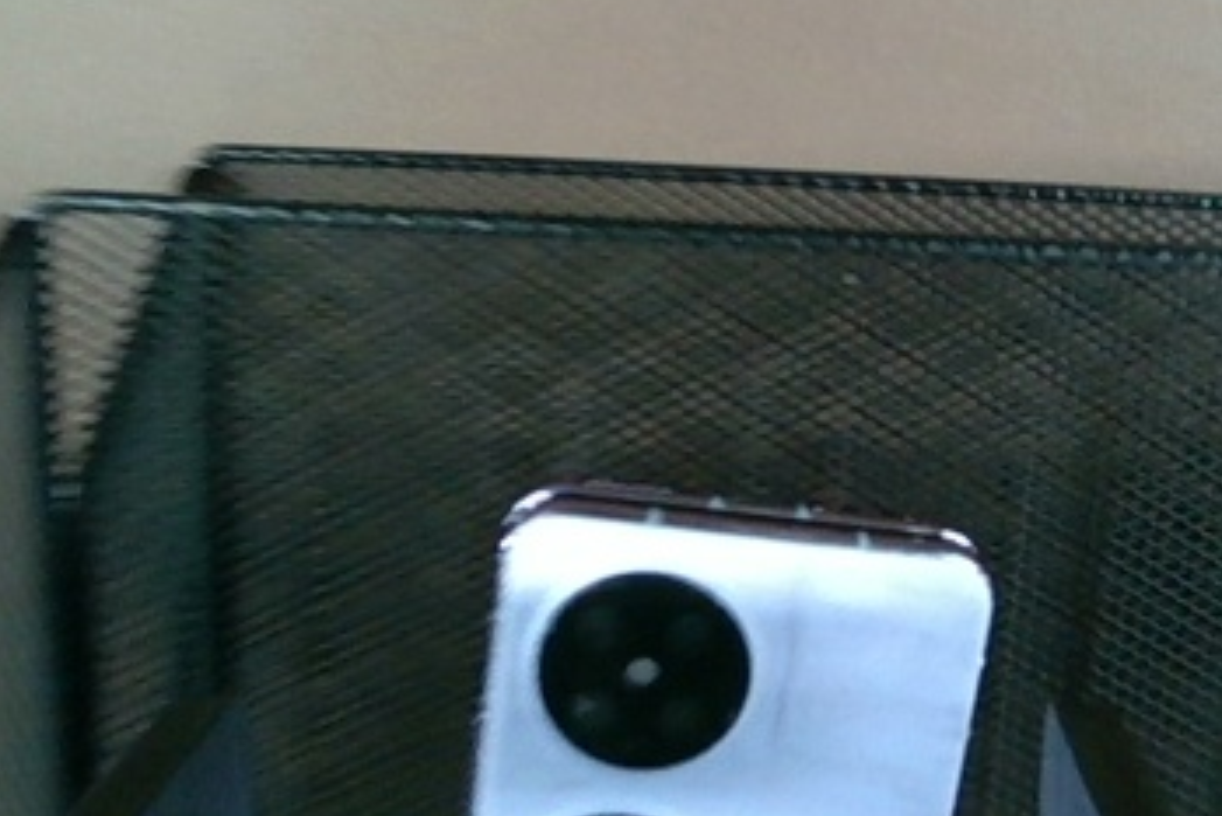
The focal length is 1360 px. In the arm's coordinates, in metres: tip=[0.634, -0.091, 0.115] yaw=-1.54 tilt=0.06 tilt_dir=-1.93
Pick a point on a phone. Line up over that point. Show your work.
Phone: pixel (723, 768)
Going straight down, the gripper lands at: (658, 621)
Error right in the image ≈ 0.009 m
Error up in the image ≈ -0.024 m
Image right, in the arm's axes = (cos(yaw), sin(yaw)) = (cos(-1.54), sin(-1.54)) = (0.031, -1.000)
Image up, in the arm's axes = (-sin(yaw), cos(yaw)) = (1.000, 0.031)
Move = error right × image right + error up × image up = 0.009 × (0.031, -1.000) + (-0.024) × (1.000, 0.031) = (-0.024, -0.010) m
New position = tip + move = (0.634, -0.091) + (-0.024, -0.010) = (0.610, -0.101) m
Length of the move = √((-0.024)² + (-0.010)²) = 0.026 m
Lined up before the move (within 0.02 m)? 0.026 ≥ 0.02, so no
